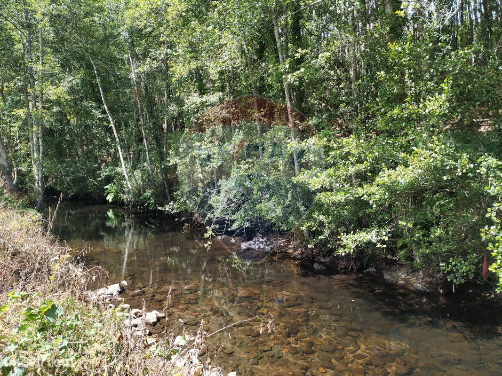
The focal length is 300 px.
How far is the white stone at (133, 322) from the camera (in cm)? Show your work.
Opposite edges: (123, 322), (140, 321)
Physical size ≈ 34.1 cm
Size in pixels = √((140 − 123)² + (322 − 321)²) = 17 px
Depth = focal length × physical size / size in pixels = 300 × 34.1 / 17 = 601.8 cm
